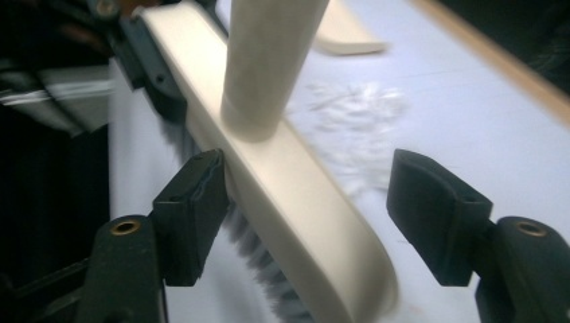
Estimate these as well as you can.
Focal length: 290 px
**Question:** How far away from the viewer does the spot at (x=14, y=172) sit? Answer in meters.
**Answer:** About 0.292 meters.

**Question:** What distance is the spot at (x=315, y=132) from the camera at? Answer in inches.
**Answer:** Somewhere near 11.8 inches.

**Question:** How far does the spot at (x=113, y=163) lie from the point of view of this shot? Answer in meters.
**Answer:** It's 0.248 meters away.

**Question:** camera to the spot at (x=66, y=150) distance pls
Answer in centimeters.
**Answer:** I'd say 33.3 centimeters.

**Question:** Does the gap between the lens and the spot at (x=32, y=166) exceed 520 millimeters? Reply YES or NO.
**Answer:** NO

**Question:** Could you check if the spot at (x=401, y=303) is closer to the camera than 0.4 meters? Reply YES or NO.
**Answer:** YES

